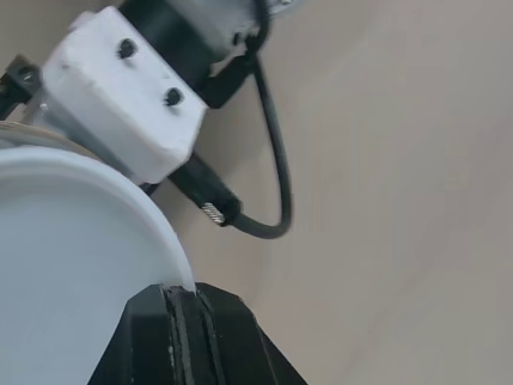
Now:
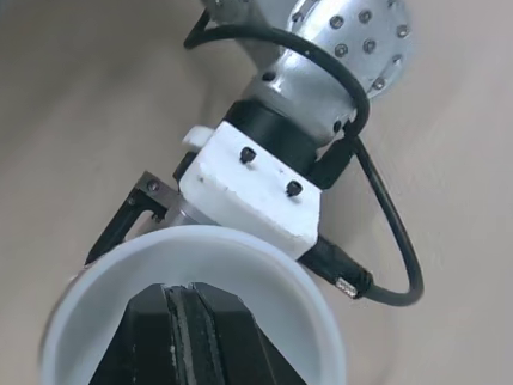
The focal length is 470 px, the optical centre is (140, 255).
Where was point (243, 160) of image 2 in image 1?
[121, 54]
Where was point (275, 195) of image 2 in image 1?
[151, 101]
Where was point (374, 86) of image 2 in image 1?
[281, 0]
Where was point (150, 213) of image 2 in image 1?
[23, 106]
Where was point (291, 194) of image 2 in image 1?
[170, 103]
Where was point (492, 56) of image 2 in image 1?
out of view
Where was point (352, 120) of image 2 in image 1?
[254, 35]
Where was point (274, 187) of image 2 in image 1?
[152, 91]
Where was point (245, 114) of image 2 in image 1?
[143, 7]
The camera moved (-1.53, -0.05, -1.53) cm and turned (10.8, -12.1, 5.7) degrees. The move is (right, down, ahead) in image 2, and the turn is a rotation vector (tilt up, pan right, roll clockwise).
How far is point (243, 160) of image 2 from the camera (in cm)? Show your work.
Same point in image 1: (121, 54)
Lens distortion: small
Without the rotation = (121, 54) rotated by (-10.8, 12.1, -5.7) degrees = (205, 149)
Shift in x = 205 − 243 = -38 px
Pixels from centre = 205 − 140 = 65 px
Depth = (focal length × move right − pixels from centre × move ahead) / shift = (470 × (-1.53) − 65 × (-1.53)) / (-38) = (-719.1 − (-99.45)) / (-38) = -619.65 / (-38) = 16.3 cm
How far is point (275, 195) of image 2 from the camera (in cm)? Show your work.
Same point in image 1: (151, 101)
Lens distortion: small
Without the rotation = (151, 101) rotated by (-10.8, 12.1, -5.7) degrees = (239, 187)
Shift in x = 239 − 275 = -36 px
Pixels from centre = 239 − 140 = 99 px
Depth = (focal length × move right − pixels from centre × move ahead) / shift = (470 × (-1.53) − 99 × (-1.53)) / (-36) = (-719.1 − (-151.47)) / (-36) = -567.63 / (-36) = 15.8 cm
